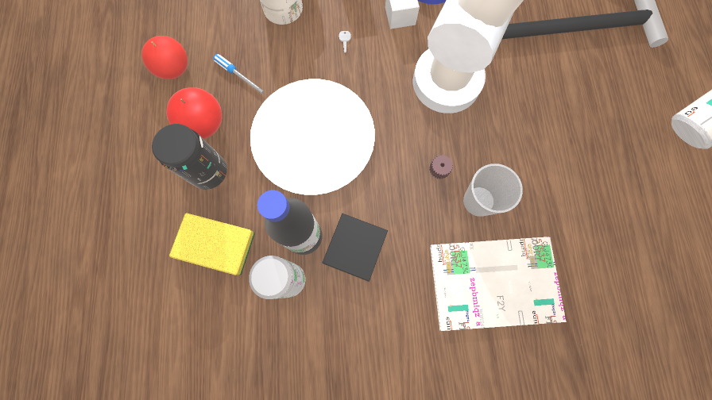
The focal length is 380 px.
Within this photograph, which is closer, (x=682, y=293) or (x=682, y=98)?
(x=682, y=293)

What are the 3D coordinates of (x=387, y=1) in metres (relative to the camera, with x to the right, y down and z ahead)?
(0.057, -0.357, 0.678)

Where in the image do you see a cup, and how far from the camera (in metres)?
(493,190), 0.609 metres

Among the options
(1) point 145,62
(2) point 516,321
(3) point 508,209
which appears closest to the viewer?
(3) point 508,209

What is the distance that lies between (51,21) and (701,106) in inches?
40.57

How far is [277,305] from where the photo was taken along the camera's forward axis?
22.93 inches

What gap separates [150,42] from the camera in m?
0.620

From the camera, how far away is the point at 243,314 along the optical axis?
58.0 centimetres

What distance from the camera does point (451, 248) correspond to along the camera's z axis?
1.942ft

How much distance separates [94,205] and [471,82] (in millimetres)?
660

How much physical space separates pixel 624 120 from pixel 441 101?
12.80 inches

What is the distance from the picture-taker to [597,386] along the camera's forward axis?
553mm

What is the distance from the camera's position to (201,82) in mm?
673

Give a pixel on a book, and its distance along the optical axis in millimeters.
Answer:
(496, 283), 579 millimeters

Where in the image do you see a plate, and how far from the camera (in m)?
(312, 136), 0.644 m

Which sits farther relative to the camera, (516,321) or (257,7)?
(257,7)

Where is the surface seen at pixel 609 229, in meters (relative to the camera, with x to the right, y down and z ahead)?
(0.410, 0.048, 0.608)

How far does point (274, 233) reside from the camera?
450 mm

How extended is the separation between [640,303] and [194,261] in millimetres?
688

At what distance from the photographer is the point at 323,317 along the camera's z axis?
0.578 metres

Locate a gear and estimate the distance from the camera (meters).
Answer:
(441,167), 0.611 meters
